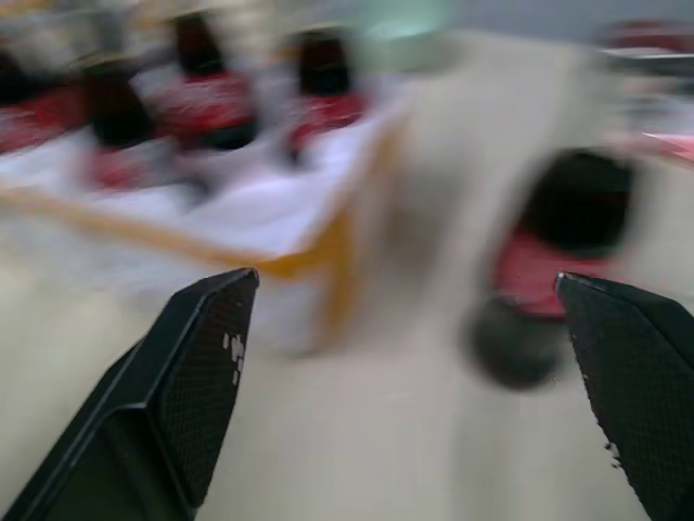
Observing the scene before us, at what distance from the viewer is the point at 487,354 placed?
0.810 feet

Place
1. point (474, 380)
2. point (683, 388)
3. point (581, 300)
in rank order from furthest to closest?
point (474, 380) → point (581, 300) → point (683, 388)

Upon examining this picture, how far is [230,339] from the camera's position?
0.265 feet

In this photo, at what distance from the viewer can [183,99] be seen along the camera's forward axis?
250 millimetres

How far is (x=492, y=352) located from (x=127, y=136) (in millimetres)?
224

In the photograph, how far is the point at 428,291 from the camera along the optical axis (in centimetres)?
28.9

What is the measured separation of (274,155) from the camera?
0.248 m

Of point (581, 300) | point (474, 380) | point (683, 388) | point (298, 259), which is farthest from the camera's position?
point (474, 380)

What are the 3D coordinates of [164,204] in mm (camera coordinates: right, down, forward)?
(-88, -27, 213)

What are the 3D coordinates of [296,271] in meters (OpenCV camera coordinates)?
(-0.019, 0.005, 0.186)

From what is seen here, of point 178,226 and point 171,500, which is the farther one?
point 178,226

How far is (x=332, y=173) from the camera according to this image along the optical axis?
0.740 ft

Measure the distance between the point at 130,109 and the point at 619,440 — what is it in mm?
227

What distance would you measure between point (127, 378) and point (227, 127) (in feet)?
0.734

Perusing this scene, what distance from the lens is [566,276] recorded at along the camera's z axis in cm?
9.7

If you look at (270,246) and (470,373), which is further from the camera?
(470,373)

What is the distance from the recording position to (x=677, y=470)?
6.3cm

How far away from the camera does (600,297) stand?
83 millimetres

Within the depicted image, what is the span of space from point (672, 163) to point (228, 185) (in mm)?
405

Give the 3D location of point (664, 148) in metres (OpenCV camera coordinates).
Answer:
(0.300, -0.103, 0.392)

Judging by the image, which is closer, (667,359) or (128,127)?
(667,359)

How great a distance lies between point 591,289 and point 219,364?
0.075m

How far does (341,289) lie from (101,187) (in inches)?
5.43
